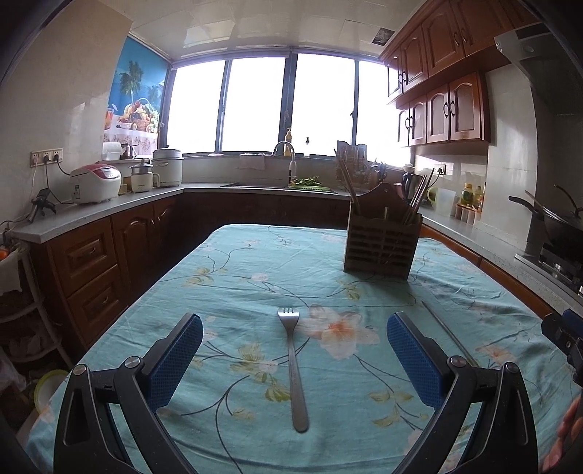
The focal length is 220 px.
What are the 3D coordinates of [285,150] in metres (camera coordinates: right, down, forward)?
(-0.058, -0.914, 1.992)

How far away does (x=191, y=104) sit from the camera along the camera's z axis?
6.534 ft

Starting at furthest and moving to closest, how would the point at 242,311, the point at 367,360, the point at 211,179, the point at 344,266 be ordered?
the point at 211,179, the point at 344,266, the point at 242,311, the point at 367,360

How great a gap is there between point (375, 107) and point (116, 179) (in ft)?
7.777

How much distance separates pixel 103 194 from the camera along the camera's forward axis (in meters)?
0.920

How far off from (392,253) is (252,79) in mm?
2352

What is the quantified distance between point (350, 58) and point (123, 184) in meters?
2.421

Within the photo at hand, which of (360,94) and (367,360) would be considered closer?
(367,360)

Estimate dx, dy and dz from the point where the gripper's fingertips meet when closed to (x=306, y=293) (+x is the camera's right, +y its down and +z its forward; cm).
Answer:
(2.7, 4.0, 25.2)

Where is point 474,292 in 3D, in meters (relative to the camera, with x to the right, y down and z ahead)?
(0.417, 0.101, 0.393)

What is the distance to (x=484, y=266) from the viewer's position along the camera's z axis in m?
0.574

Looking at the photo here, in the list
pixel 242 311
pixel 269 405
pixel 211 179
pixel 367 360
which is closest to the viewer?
pixel 269 405

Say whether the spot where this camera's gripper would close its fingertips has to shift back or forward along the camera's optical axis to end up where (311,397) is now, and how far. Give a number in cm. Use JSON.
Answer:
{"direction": "forward", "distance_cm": 6.4}

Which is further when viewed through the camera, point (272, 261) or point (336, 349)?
point (272, 261)

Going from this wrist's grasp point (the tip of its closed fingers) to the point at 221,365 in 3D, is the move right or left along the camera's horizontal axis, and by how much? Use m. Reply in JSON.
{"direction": "left", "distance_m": 0.078}

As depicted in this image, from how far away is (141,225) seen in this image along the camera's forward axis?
106.7cm

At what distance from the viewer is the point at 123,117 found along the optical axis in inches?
55.92

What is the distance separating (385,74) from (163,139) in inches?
100.08

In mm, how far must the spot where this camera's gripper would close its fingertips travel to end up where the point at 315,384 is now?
136

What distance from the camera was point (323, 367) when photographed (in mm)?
234

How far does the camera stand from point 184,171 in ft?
6.703

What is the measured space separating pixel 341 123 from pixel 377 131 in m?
0.390

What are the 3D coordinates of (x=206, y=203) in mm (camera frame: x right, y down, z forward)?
(-592, -315, 1511)

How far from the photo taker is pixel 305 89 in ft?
6.377

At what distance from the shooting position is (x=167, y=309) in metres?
0.302

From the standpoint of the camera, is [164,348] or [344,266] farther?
[344,266]

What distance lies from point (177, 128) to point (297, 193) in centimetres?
176.3
